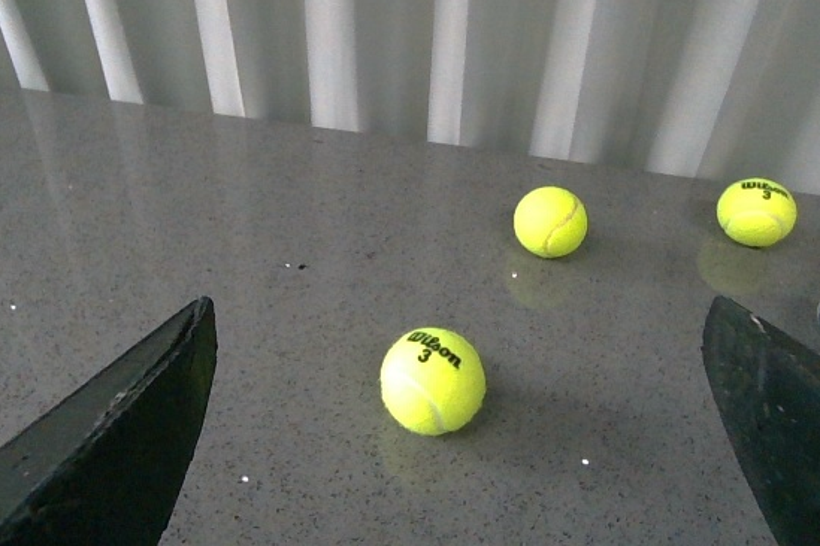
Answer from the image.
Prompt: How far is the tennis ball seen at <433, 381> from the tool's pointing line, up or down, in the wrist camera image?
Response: down 20.6 cm

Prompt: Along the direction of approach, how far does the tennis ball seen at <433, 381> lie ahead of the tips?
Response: 17.7 cm

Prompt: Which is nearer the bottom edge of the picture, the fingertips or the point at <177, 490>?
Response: the point at <177, 490>

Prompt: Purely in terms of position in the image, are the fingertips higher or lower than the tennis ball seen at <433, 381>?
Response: higher

